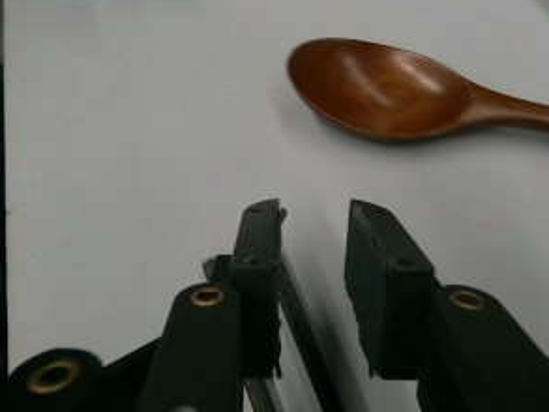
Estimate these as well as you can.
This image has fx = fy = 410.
Query: Which is farther out, the spot at pixel <15, 150> or the spoon @ <400, 90>? Format: JSON
Result: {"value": "spot at pixel <15, 150>"}
Query: What distance separates the spot at pixel <370, 321> from the camera? Report lengths in millimetres. Format: JSON
Result: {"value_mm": 80}
Query: the spot at pixel <137, 30> further than 120 mm from cam
Format: JSON
Result: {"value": true}
Query: what is distance of the spot at pixel <358, 12> to the camera
Report lengths in millimetres. Format: JSON
Result: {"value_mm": 183}
Query: What is the depth value of the spot at pixel <148, 15>? Report lengths in millimetres. Format: JSON
Result: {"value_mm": 203}
Query: closer one? the spot at pixel <358, 309> / the spot at pixel <98, 223>
Format: JSON
Result: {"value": "spot at pixel <358, 309>"}
